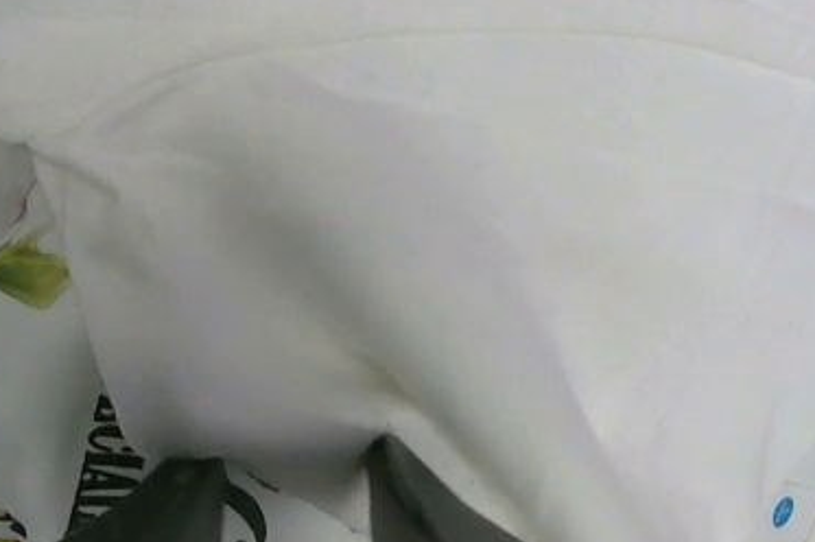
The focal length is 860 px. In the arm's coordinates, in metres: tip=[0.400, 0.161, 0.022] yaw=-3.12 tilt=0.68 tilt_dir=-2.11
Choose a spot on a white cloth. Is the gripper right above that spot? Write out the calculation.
White cloth: at (556, 132)
Going straight down, the gripper lands at: (284, 448)
Gap right in the image ≈ 0.053 m
Gap up in the image ≈ 0.053 m
Image right, in the arm's axes = (cos(yaw), sin(yaw)) = (cos(-3.12), sin(-3.12)) = (-1.000, -0.022)
Image up, in the arm's axes = (-sin(yaw), cos(yaw)) = (0.022, -1.000)
Move = gap right × image right + gap up × image up = 0.053 × (-1.000, -0.022) + 0.053 × (0.022, -1.000) = (-0.052, -0.054) m
Goal = tip + move = (0.400, 0.161) + (-0.052, -0.054) = (0.348, 0.107) m
Distance to move = √((-0.052)² + (-0.054)²) = 0.075 m
Lined up (within 0.02 m)? 0.075 ≥ 0.02, so no
